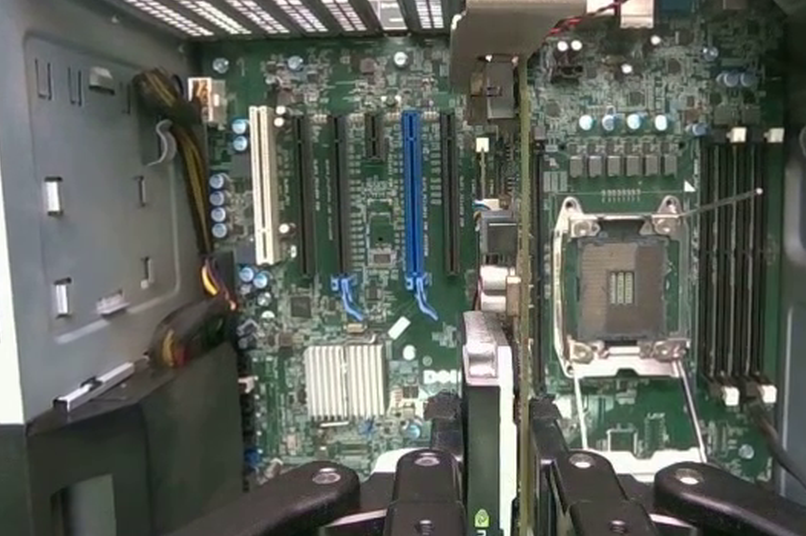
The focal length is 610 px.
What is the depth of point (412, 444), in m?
0.35
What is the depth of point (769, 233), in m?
0.34
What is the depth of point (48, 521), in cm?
20.9
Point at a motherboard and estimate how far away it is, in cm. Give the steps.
Pixel: (370, 212)
Endpoints: (214, 236), (779, 234)
Apparent size = sqrt((779 - 214)**2 + (236 - 234)**2) = 565 px
Real size ~ 31.7 cm
Depth = focal length * real size / apparent size = 610 * 31.7 / 565 = 34.2 cm
